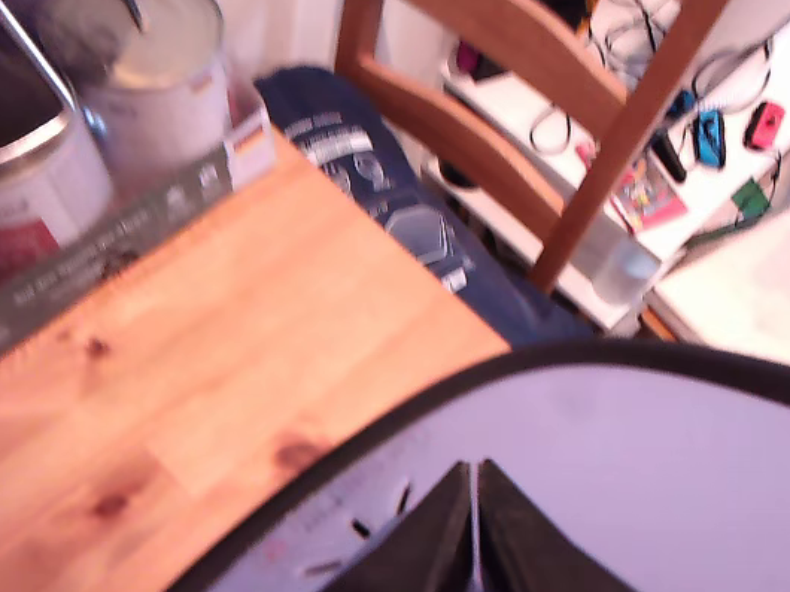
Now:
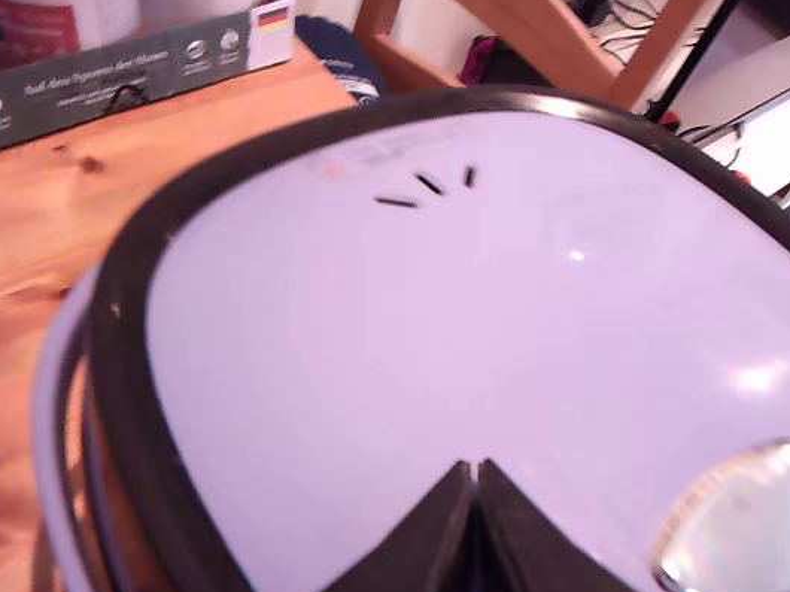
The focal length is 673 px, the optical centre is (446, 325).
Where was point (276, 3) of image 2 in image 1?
[248, 123]
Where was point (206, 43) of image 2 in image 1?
[185, 186]
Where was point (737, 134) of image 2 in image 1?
[765, 54]
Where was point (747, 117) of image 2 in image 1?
[776, 30]
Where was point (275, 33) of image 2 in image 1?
[253, 151]
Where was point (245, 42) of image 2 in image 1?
[225, 172]
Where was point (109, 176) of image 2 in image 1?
[118, 357]
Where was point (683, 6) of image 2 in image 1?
[692, 29]
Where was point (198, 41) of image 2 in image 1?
[176, 186]
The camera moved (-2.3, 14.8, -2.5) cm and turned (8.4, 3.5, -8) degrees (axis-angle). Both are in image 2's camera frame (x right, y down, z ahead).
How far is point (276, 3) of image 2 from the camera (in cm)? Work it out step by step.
Match in image 1: (248, 123)
Lens distortion: small
With the camera's turn undone = (248, 123) rotated by (-8.4, -3.5, 8) degrees = (233, 196)
Parallax in y = 196 - 3 = 193 px
Pixels from centre = 196 - 325 = -129 px
Depth = (focal length * move down - pixels from centre * move ahead) / parallax = (673 * 14.8 - (-129) * (-2.5)) / 193 = (9960.4 - 322.5) / 193 = 9637.9 / 193 = 49.9 cm
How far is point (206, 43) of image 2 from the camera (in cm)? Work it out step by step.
Match in image 1: (185, 186)
Lens distortion: small
With the camera's turn undone = (185, 186) rotated by (-8.4, -3.5, 8) degrees = (159, 246)
Parallax in y = 246 - 43 = 203 px
Pixels from centre = 246 - 325 = -79 px
Depth = (focal length * move down - pixels from centre * move ahead) / parallax = (673 * 14.8 - (-79) * (-2.5)) / 203 = (9960.4 - 197.5) / 203 = 9762.9 / 203 = 48.1 cm
